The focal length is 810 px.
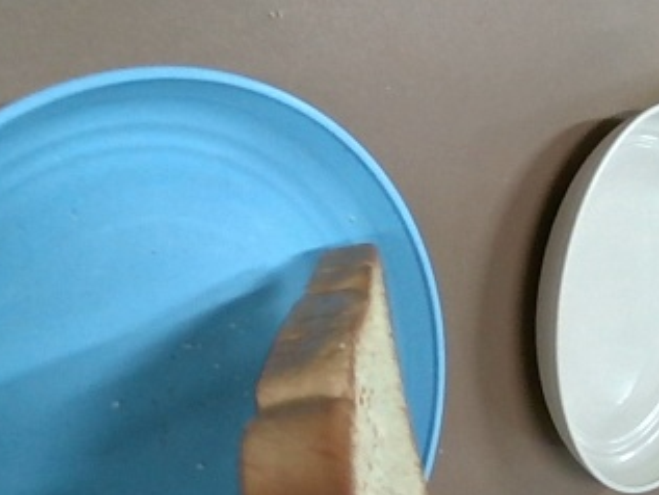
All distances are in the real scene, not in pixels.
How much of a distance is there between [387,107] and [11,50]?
0.436ft

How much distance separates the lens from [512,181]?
0.346 m

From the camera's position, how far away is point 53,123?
0.672ft

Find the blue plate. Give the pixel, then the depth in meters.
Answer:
(15, 406), 0.212 meters

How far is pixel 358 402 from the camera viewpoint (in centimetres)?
14.7

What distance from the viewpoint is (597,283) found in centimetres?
38.8

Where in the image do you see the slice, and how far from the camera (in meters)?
(335, 427), 0.130 meters

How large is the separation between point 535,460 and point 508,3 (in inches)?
8.22

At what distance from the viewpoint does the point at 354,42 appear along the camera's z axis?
284 mm

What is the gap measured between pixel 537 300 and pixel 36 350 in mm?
221

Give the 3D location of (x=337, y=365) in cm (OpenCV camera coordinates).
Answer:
(0.2, 2.1, 14.6)

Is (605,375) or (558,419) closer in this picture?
(558,419)

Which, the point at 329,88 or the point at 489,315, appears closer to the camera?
the point at 329,88

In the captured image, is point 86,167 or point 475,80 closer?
point 86,167

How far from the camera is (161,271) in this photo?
0.771 ft

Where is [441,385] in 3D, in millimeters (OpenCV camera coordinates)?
(40, 50, 286)

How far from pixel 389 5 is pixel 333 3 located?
0.087 ft

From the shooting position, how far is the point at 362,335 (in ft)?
0.561

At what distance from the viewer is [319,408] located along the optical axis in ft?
0.435
